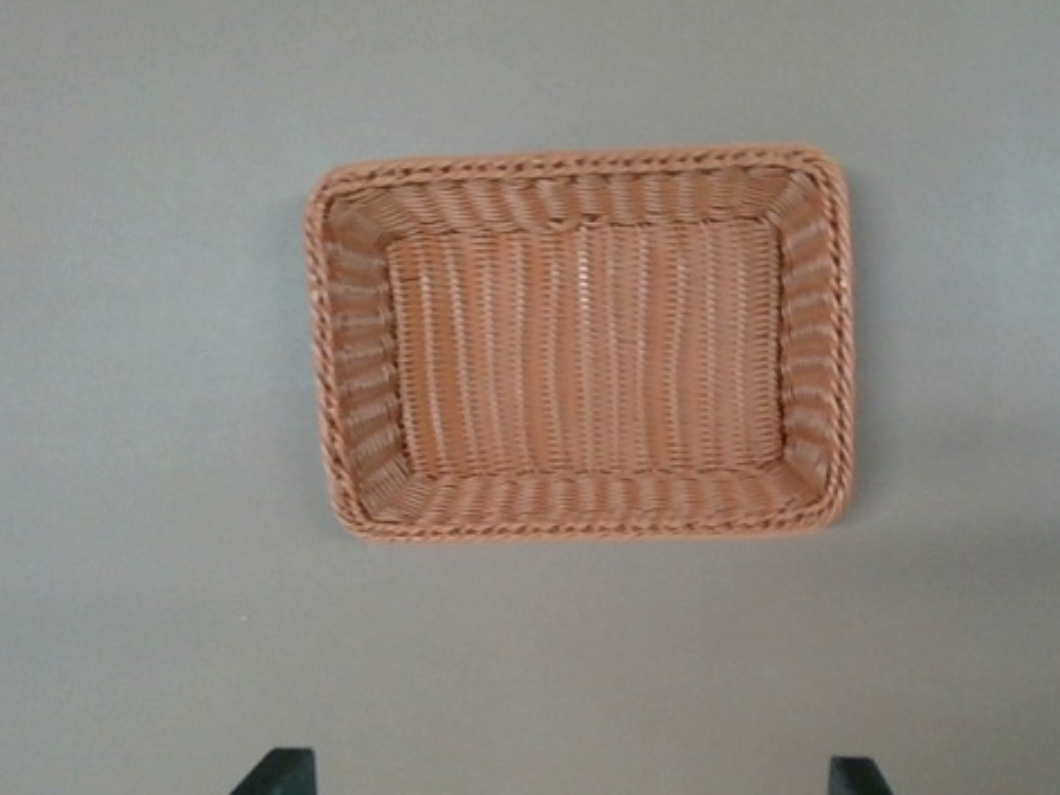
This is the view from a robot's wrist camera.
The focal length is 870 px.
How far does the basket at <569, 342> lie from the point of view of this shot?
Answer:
61.1 centimeters.
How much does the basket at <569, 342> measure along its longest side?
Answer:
34.1 centimeters.
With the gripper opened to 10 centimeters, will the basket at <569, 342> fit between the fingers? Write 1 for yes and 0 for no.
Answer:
0
